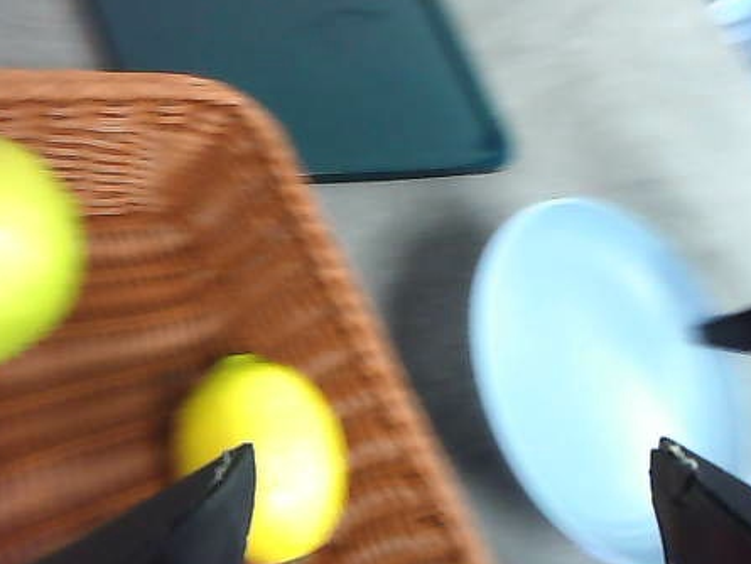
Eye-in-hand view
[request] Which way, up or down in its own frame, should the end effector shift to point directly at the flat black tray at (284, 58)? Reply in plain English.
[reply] Move the gripper up.
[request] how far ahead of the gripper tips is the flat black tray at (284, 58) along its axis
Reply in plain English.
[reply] 36.3 centimetres from the fingertips.
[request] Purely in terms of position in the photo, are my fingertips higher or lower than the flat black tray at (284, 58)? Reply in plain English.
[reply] The fingertips are lower in the photo.
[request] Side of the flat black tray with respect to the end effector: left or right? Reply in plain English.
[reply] For the flat black tray, it's left.
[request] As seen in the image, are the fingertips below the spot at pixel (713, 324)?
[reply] Yes.
